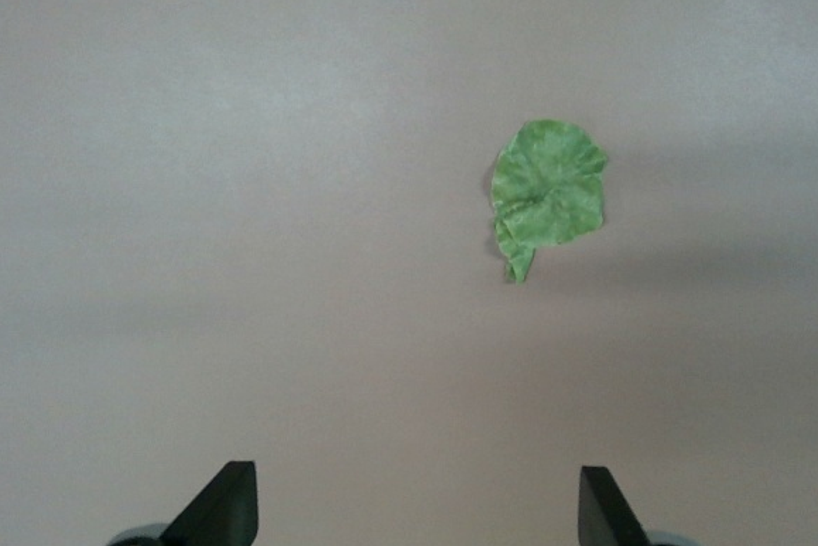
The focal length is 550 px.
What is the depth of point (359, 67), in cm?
48.4
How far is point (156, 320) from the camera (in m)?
0.547
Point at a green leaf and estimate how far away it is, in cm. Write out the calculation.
Position in the image: (548, 187)
Edge pixels: (492, 198), (601, 206)
Size in the image = √((601 - 492)² + (206 - 198)²) = 109 px
Actual size ≈ 9.8 cm
Depth = focal length × actual size / size in the image = 550 × 9.8 / 109 = 49.4 cm
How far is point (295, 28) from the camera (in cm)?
47.8
